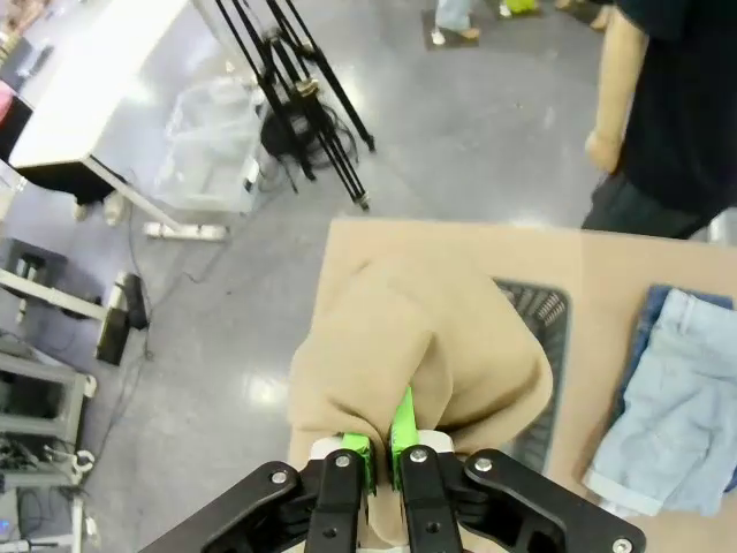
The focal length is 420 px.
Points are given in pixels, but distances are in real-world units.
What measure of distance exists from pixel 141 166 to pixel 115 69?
1161 mm

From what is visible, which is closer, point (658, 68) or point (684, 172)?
point (658, 68)

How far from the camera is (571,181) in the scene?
1.529 metres

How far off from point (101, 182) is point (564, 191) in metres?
2.286

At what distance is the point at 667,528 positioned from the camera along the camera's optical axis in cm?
42.4

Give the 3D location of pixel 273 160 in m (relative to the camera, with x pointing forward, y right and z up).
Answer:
(1.892, -0.444, 0.551)

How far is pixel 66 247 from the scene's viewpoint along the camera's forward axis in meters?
2.133

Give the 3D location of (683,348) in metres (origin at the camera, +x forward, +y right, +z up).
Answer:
(0.455, 0.440, -0.100)

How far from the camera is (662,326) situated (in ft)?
1.542

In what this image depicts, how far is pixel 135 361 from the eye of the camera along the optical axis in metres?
1.724

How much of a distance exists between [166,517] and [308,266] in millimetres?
1274

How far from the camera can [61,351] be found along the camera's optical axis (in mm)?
1853

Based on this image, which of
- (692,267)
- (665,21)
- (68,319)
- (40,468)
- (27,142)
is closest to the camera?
(665,21)

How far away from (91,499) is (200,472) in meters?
0.759

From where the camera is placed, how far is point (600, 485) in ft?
1.413

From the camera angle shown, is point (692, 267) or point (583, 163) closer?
point (692, 267)

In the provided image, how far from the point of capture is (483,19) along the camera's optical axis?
1.941 m

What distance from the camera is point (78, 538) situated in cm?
144.9

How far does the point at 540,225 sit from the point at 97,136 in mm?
1577

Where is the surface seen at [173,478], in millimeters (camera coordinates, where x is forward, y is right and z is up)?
(1496, -826, -859)

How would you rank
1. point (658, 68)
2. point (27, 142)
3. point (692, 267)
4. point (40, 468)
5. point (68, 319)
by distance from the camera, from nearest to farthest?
point (658, 68) → point (692, 267) → point (27, 142) → point (40, 468) → point (68, 319)

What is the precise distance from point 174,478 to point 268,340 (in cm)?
75.3
